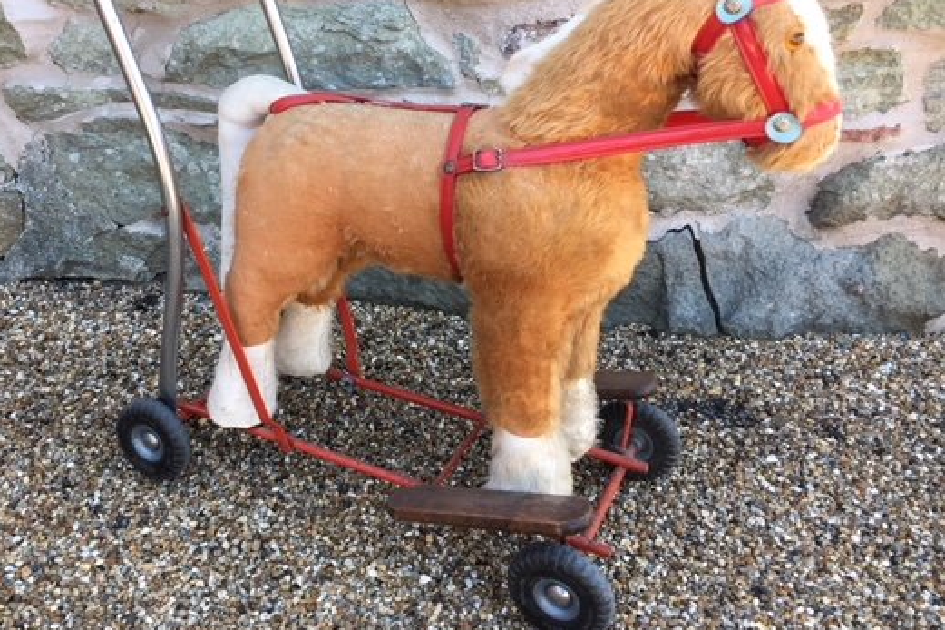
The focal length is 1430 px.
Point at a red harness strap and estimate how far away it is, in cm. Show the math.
Pixel: (642, 138)
Opposite edges: (272, 111), (833, 100)
Apparent size = sqrt((833 - 272)^2 + (111 - 100)^2) = 561 px
Physical size ≈ 38.0 cm
Depth = focal length * physical size / apparent size = 1430 * 38.0 / 561 = 96.9 cm
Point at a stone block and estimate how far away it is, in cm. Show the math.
Pixel: (316, 48)
Opposite edges: (175, 48), (447, 62)
Apparent size = sqrt((447 - 175)^2 + (62 - 48)^2) = 272 px
Physical size ≈ 27.2 cm
Depth = focal length * physical size / apparent size = 1430 * 27.2 / 272 = 143.0 cm
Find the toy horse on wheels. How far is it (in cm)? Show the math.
Pixel: (483, 218)
Opposite edges: (120, 422), (824, 44)
Apparent size = sqrt((824 - 120)^2 + (422 - 44)^2) = 799 px
Physical size ≈ 59.6 cm
Depth = focal length * physical size / apparent size = 1430 * 59.6 / 799 = 106.7 cm
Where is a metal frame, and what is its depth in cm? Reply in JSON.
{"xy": [120, 33], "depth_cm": 107.7}
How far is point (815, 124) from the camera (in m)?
0.97
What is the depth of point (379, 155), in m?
1.09
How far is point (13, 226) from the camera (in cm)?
159.8
